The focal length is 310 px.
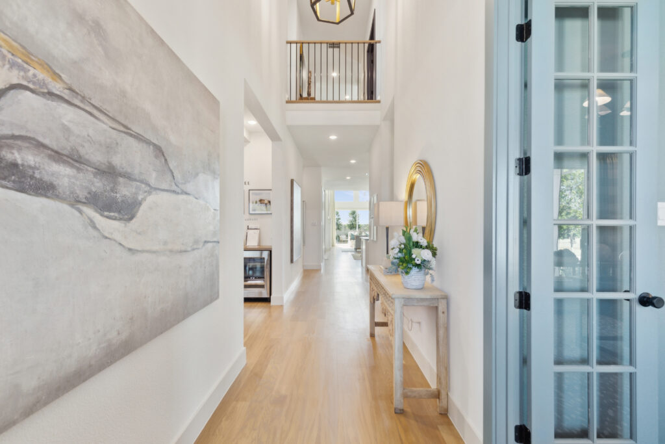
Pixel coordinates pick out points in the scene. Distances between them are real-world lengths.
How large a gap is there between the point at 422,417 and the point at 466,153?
1.73 metres

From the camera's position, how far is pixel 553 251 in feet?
5.01

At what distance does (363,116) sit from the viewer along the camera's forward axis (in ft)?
16.6

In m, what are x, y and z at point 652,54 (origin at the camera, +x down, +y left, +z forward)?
(-0.80, -1.53, 1.50)

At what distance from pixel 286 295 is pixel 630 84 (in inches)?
182

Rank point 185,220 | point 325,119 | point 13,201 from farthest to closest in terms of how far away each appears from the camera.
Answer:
point 325,119 > point 185,220 > point 13,201

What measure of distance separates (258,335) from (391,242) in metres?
2.06

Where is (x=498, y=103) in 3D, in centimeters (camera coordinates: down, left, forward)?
(-60, -84, 159)

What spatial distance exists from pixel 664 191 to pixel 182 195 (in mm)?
2396

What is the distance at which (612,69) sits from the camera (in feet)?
5.05

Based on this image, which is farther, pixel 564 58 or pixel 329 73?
pixel 329 73

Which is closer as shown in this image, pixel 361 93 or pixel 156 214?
pixel 156 214

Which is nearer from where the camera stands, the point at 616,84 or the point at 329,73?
the point at 616,84

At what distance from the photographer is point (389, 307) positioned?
7.55 ft

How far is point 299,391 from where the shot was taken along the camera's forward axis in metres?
2.38

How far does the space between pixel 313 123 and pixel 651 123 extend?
4.16 meters

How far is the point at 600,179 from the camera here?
1.53m

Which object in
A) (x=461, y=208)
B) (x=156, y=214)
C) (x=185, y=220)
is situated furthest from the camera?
(x=461, y=208)

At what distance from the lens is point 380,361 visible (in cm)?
288

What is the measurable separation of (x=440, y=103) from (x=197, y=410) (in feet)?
8.54

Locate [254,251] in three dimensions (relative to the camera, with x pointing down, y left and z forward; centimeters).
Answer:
(47, 123, 496)

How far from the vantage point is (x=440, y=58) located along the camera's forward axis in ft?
7.63

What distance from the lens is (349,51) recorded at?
29.4 ft
